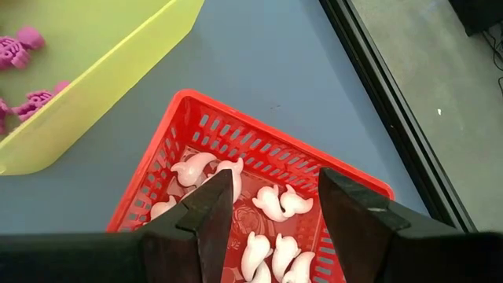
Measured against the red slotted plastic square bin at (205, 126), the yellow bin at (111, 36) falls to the left in the image.
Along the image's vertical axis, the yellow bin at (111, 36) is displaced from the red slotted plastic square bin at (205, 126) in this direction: up.
